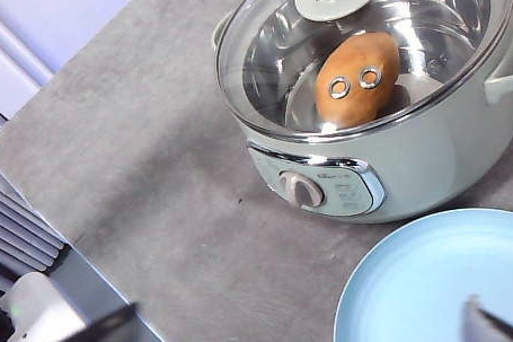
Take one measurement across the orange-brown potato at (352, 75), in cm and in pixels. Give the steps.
Actual size ≈ 6.3 cm
Endpoints: (325, 62), (391, 95)
Size in pixels = √((391 - 325)² + (95 - 62)²) = 74 px
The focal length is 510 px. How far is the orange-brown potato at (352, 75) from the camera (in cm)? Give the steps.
Depth = focal length · actual size / size in pixels = 510 · 6.3 / 74 = 43.4 cm
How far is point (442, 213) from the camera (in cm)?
41.3
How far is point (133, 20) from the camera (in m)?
0.808
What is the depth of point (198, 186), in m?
0.570
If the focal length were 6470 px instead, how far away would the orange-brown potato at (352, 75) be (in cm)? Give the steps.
Depth = focal length · actual size / size in pixels = 6470 · 6.3 / 74 = 550.8 cm
